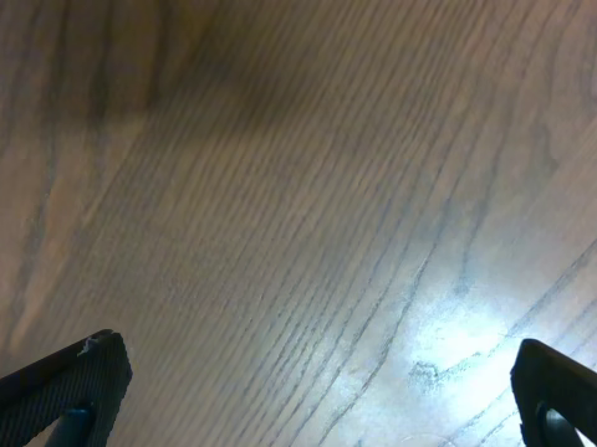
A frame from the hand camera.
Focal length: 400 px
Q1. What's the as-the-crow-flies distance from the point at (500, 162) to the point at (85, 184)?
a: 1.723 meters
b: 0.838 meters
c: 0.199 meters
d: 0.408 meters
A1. c

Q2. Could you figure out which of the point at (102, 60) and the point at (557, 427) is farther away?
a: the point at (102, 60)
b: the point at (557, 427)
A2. a

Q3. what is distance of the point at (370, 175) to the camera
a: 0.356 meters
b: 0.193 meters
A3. b

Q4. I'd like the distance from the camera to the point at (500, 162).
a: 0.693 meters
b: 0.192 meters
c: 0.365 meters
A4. b

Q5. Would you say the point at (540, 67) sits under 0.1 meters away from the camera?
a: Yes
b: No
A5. b

